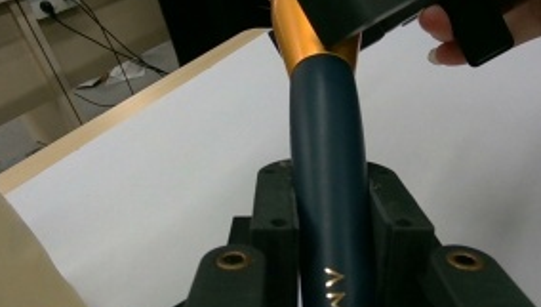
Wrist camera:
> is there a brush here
yes
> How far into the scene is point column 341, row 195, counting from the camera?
about 8.6 cm
